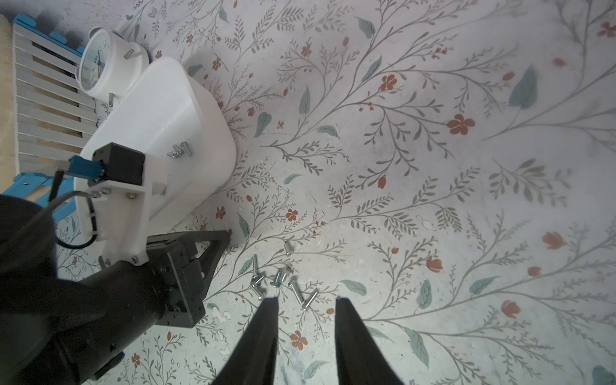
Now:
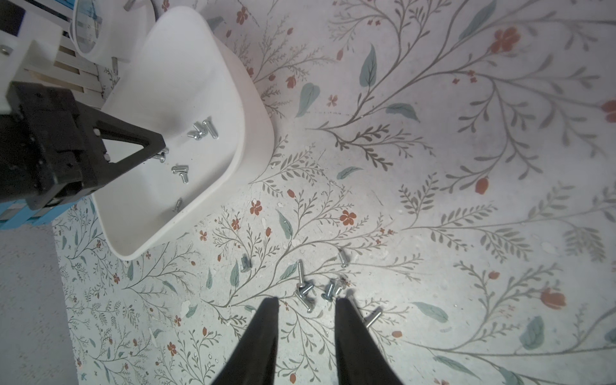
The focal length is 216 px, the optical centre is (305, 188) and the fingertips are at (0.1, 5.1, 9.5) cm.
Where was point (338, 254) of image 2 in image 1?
[284, 246]
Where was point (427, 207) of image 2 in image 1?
[347, 201]
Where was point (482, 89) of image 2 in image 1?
[377, 114]
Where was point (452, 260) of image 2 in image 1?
[366, 241]
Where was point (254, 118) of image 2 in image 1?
[218, 139]
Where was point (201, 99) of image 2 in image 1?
[179, 126]
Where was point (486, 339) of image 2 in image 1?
[394, 305]
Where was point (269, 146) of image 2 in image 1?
[232, 161]
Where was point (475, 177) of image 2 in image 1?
[377, 176]
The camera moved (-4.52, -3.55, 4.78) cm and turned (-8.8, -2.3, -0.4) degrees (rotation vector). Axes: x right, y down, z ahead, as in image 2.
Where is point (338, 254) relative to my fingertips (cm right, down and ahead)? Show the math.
Match in image 1: (284, 246)
Lens distortion: small
Without the rotation = (284, 246) rotated by (8.8, 2.3, 0.4) degrees = (293, 211)
Disparity in x = 293 - 338 = -45 px
Pixels from centre = 293 - 305 = -12 px
Depth = (focal length × move right - pixels from centre × move ahead) / disparity = (216 × (-4.52) - (-12) × 4.78) / (-45) = (-976.32 - (-57.36)) / (-45) = -918.96 / (-45) = 20.4 cm
Right of the camera ≈ 3.2 cm
Down from the camera ≈ 5.9 cm
Offset = (right, down, depth) - fingertips = (3.2, 5.9, 20.4) - (0.1, 5.1, 9.5) = (3.1, 0.8, 10.9) cm
Would the fingertips close on that exact spot? no
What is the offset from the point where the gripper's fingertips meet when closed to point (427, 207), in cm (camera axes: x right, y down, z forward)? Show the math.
Match in image 1: (347, 201)
Lens distortion: small
Without the rotation = (347, 201) rotated by (8.8, 2.3, 0.4) degrees = (356, 168)
Disparity in x = 356 - 427 = -71 px
Pixels from centre = 356 - 305 = 51 px
Depth = (focal length × move right - pixels from centre × move ahead) / disparity = (216 × (-4.52) - 51 × 4.78) / (-71) = (-976.32 - 243.78) / (-71) = -1220.1 / (-71) = 17.2 cm
Right of the camera = (x - centre x) × depth / focal length = (427 - 305) × 17.2 / 216 = 9.7 cm
Down from the camera = (y - centre y) × depth / focal length = (207 - 188) × 17.2 / 216 = 1.5 cm
Offset = (right, down, depth) - fingertips = (9.7, 1.5, 17.2) - (0.1, 5.1, 9.5) = (9.6, -3.6, 7.7) cm
Would the fingertips close on that exact spot? no
